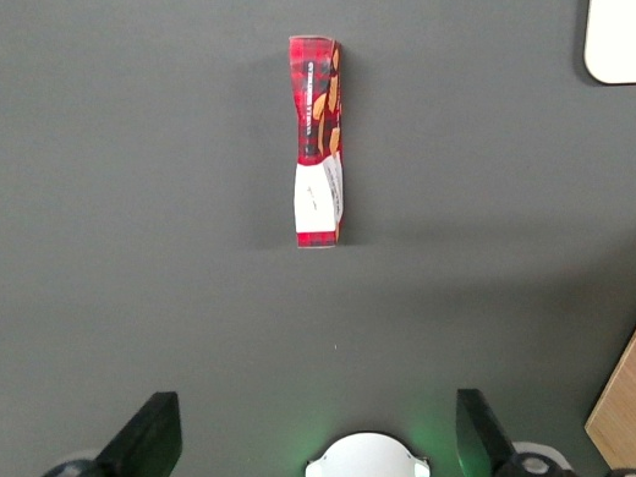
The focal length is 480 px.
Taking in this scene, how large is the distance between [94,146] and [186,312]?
0.239 m

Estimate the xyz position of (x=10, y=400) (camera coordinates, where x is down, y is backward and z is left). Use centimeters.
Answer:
(23.8, -72.1, 44.9)

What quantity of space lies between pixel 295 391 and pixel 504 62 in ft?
1.672

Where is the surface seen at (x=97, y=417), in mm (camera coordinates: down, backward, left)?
(266, -722, 327)

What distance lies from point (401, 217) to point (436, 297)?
122mm

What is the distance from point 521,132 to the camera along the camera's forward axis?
0.543 m

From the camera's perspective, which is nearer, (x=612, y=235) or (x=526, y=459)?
(x=526, y=459)

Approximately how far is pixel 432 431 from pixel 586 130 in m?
0.463

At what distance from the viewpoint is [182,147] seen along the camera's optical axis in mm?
582

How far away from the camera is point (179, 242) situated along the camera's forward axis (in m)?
0.622

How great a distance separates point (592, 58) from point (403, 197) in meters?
0.262

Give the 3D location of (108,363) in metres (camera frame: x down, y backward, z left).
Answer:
(0.178, -0.690, 0.296)

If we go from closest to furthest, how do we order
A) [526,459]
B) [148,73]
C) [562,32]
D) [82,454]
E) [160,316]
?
[526,459], [562,32], [148,73], [160,316], [82,454]

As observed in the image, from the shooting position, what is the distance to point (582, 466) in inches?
27.22

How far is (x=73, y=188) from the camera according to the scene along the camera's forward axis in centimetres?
60.9

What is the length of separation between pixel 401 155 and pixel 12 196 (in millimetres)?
487

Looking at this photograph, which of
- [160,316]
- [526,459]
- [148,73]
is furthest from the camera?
[160,316]

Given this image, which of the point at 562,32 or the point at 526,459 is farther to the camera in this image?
the point at 562,32

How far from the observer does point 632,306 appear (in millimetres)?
605

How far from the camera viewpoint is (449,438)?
69.0 cm

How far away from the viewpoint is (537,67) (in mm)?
519

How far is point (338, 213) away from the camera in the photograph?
515mm

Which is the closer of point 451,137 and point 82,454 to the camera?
point 451,137
